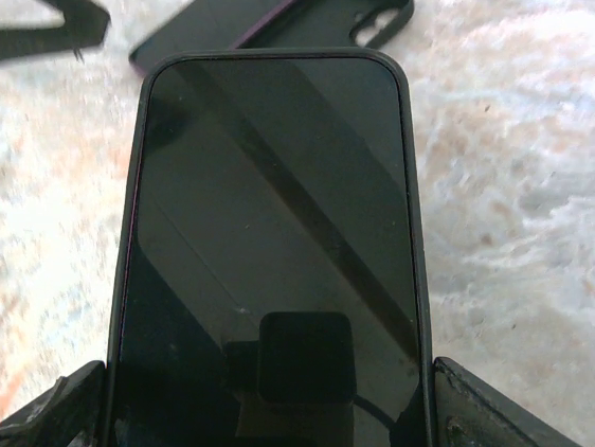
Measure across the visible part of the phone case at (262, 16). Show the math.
True size ≈ 17.1 cm
Edge pixels: (160, 28), (411, 0)
Apparent size = sqrt((411 - 160)^2 + (28 - 0)^2) = 253 px
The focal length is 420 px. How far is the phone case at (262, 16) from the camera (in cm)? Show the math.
Depth = focal length * true size / apparent size = 420 * 17.1 / 253 = 28.4 cm
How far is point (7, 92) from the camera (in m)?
0.326
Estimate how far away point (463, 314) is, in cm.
16.8
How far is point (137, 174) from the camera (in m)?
0.107
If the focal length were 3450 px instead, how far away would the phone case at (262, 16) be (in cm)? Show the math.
Depth = focal length * true size / apparent size = 3450 * 17.1 / 253 = 233.2 cm
